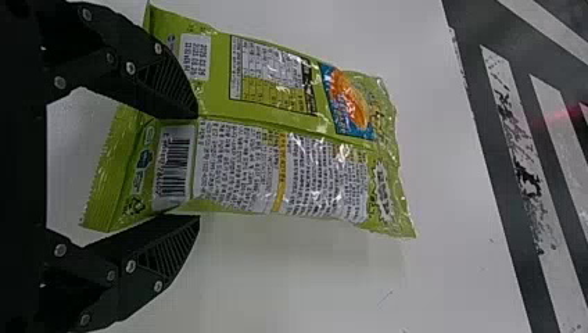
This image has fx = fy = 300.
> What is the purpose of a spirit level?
A spirit level is used to check whether a surface is horizontal or vertical.
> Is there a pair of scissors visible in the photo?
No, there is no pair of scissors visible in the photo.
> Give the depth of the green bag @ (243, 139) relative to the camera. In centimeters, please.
19.2 centimeters.
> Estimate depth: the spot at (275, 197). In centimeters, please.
19.5 centimeters.
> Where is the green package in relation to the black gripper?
The green package is held between the two fingers of the black gripper.
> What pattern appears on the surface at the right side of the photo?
Black and white stripes
